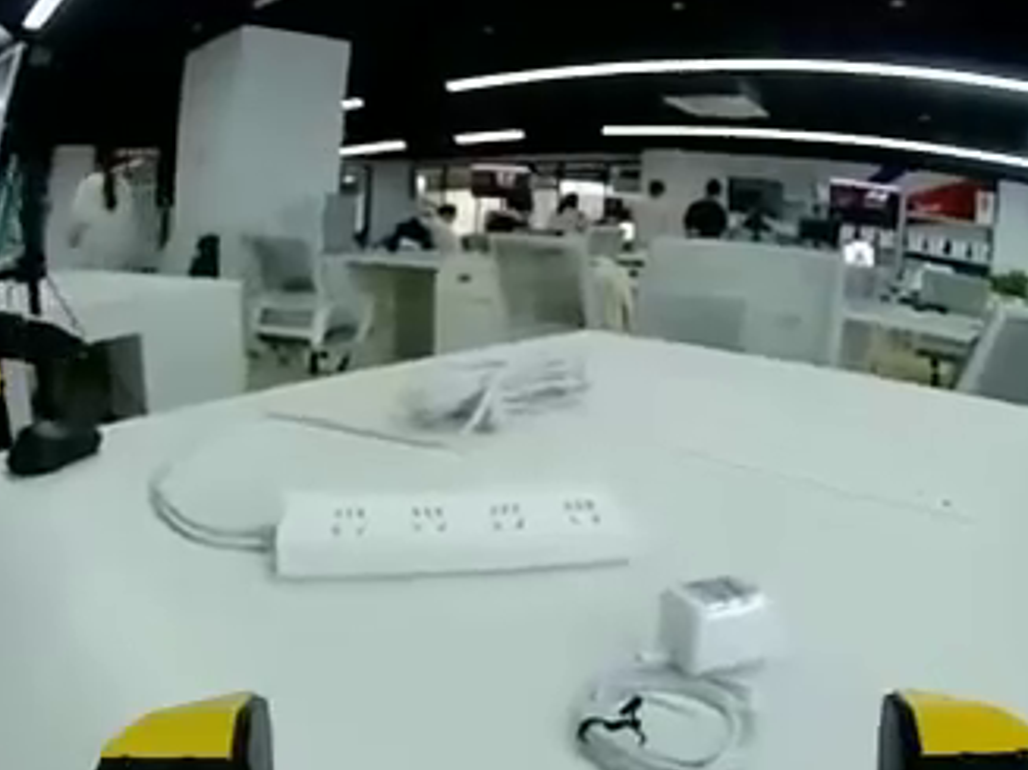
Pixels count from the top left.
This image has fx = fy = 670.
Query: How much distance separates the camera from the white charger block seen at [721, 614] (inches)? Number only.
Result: 10.9
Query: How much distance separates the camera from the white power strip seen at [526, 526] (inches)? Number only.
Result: 15.0
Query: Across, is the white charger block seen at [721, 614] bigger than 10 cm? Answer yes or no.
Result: No.
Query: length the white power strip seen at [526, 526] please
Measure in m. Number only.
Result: 0.208
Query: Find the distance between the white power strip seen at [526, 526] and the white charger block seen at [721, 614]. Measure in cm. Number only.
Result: 14.1
